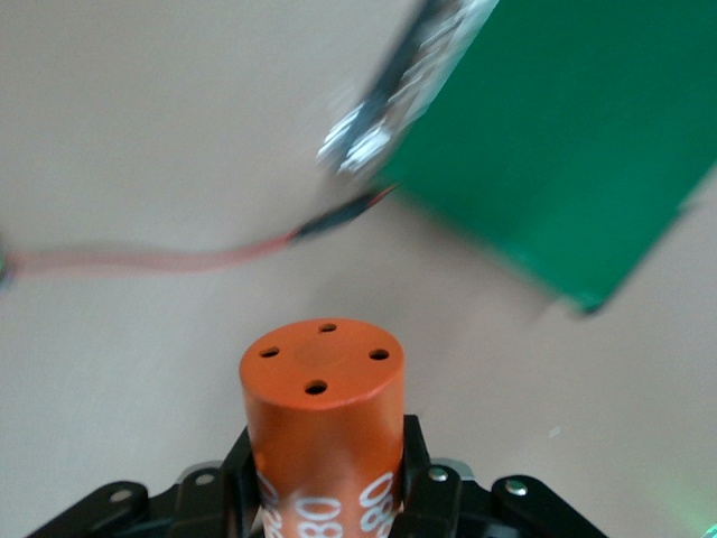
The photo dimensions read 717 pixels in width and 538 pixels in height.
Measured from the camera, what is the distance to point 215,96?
10.35 inches

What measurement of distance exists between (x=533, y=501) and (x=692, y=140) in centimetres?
20.8

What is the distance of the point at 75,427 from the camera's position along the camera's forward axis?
0.336m

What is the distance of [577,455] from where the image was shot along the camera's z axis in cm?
37.2

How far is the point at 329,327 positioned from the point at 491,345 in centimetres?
22.2

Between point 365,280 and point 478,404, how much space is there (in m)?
0.141

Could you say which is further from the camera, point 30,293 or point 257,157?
point 30,293

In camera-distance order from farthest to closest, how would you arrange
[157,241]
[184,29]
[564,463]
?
1. [564,463]
2. [157,241]
3. [184,29]

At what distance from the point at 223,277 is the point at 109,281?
0.079m

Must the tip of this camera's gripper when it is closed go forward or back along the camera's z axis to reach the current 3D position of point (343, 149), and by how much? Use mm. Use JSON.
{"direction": "forward", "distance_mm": 50}

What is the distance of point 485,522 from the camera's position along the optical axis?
0.103 m

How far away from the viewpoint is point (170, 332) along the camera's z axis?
31.4 centimetres

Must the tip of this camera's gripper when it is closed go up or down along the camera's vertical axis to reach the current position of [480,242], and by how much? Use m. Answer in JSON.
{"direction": "up", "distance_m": 0.079}

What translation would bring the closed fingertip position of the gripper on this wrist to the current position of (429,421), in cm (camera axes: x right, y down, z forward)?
(6.5, 5.8, 18.8)

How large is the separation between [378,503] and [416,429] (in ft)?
0.097

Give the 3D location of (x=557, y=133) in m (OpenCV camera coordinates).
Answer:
(0.097, -0.069, 0.213)

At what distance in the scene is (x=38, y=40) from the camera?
248 mm

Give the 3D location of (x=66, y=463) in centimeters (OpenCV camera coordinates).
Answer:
(-23.8, 15.3, 34.6)

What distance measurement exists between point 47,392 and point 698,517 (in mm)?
574

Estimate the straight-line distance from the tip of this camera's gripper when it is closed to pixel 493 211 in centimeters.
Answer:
13.8

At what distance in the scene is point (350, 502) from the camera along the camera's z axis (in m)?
0.117

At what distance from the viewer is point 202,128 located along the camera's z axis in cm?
26.8

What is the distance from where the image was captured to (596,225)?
230 millimetres

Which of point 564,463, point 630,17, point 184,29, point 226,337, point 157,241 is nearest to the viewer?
point 630,17

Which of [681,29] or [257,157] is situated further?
[257,157]

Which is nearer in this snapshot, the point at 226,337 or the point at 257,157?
the point at 257,157

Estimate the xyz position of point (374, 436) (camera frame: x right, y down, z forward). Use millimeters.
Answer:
(3, 43, 114)
